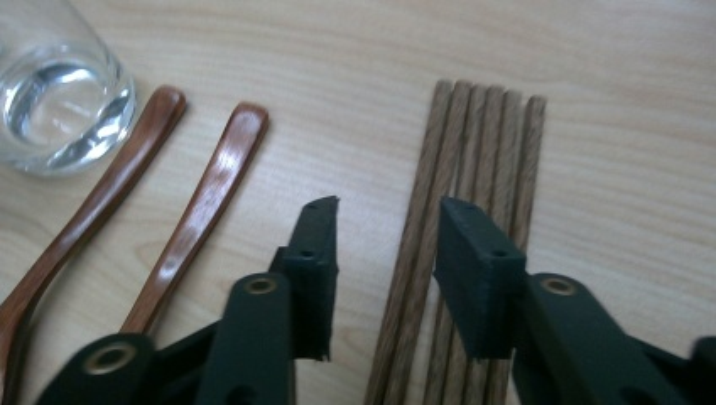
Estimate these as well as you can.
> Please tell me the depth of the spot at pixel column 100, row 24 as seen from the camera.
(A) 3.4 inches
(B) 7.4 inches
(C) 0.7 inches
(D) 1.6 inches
B
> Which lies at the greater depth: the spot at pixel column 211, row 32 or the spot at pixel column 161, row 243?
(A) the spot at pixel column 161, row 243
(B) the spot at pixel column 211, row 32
B
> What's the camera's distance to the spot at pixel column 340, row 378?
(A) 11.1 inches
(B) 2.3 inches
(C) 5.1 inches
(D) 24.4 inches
C
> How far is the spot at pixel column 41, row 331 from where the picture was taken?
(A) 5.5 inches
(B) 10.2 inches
A
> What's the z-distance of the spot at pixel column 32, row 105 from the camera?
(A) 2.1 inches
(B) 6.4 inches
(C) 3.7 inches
B
